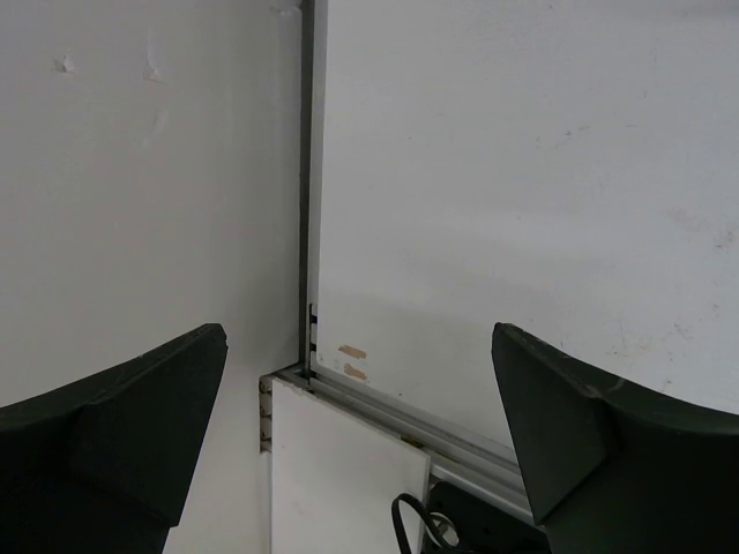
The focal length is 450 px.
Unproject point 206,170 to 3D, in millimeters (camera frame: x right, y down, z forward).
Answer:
(-146, -99, 395)

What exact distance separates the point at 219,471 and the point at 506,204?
1.305ft

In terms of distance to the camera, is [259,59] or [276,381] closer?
[259,59]

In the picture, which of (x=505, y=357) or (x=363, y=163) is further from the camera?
(x=363, y=163)

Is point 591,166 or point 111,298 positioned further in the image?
point 111,298

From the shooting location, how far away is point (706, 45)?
21.6 cm

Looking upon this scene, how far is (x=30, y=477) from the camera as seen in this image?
6.5 centimetres

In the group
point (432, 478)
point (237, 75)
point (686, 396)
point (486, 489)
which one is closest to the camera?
point (686, 396)

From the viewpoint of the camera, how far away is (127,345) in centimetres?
36.9

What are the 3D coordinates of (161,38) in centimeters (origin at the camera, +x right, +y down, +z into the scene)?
(-16.2, -18.7, 34.1)

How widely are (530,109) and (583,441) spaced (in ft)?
0.788

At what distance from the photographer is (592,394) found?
0.084m

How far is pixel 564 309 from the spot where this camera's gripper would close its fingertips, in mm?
179

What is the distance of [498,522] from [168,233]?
0.343 metres

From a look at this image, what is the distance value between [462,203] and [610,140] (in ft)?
0.321

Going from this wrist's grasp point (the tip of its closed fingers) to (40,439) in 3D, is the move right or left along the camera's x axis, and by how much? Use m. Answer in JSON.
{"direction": "left", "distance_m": 0.044}

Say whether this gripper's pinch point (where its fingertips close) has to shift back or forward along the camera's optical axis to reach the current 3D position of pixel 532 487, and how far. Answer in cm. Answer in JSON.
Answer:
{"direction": "back", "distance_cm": 4.0}

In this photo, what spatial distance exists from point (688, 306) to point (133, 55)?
0.398 meters

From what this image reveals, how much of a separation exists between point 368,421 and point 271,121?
0.300 meters

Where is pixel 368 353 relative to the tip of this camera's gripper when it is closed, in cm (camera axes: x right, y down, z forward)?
(0.2, 4.4, 24.0)

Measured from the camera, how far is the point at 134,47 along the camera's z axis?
32.8 cm

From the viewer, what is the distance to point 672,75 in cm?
22.6

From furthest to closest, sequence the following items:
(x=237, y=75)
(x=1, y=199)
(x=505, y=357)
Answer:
(x=237, y=75), (x=1, y=199), (x=505, y=357)

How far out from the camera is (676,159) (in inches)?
9.05

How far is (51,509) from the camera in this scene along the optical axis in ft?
0.228

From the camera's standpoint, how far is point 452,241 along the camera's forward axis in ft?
1.056

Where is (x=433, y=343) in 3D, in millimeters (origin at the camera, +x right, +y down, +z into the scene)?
(46, 46, 345)
